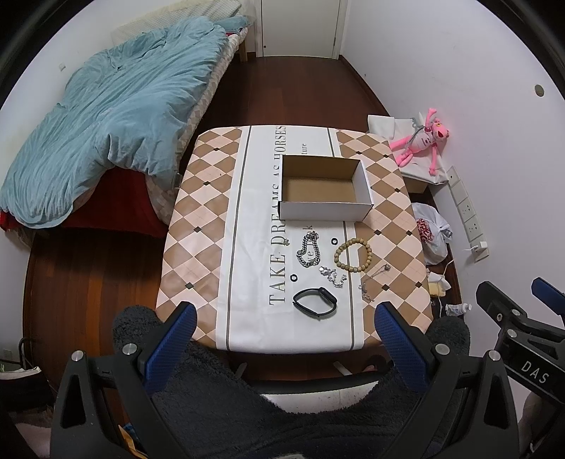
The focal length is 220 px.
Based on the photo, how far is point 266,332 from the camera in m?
0.35

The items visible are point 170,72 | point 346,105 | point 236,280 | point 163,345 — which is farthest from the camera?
point 346,105

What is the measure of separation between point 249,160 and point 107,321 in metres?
0.98

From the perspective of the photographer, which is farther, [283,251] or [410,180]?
[410,180]

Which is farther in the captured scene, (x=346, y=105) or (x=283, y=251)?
(x=346, y=105)

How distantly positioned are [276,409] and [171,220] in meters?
0.43

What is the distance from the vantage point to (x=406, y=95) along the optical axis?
0.93m

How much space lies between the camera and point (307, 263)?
40.3 cm

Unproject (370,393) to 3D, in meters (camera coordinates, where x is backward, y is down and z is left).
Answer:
(-0.310, 0.290, -0.163)

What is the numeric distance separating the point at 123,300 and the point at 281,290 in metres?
0.85

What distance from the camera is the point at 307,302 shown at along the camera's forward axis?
375 millimetres

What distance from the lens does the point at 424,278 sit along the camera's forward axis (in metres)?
0.39

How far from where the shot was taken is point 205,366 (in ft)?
0.98

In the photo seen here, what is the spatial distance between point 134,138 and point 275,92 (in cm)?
137.6

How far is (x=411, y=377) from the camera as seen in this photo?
2.54 inches

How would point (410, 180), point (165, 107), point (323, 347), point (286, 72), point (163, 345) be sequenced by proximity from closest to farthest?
1. point (163, 345)
2. point (323, 347)
3. point (165, 107)
4. point (410, 180)
5. point (286, 72)

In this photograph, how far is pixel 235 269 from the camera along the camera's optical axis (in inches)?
15.60

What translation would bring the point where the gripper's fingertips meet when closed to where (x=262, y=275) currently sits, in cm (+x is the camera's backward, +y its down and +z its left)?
(-26.2, 3.1, 3.9)

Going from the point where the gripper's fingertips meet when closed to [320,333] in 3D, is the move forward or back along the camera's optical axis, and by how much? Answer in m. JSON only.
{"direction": "forward", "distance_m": 0.223}

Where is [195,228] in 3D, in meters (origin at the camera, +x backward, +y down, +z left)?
(-0.428, -0.024, 0.185)

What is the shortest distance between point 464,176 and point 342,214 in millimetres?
743

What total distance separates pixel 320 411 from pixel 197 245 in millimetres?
402

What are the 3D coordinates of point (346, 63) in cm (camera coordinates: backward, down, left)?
(-164.6, -186.0, -66.1)

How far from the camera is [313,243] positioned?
418 mm

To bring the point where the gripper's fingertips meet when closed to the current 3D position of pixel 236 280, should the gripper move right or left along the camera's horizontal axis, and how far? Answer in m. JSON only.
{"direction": "left", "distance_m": 0.088}

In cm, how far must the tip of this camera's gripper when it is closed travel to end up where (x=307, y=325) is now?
25.9

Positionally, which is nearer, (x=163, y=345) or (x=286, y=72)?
(x=163, y=345)
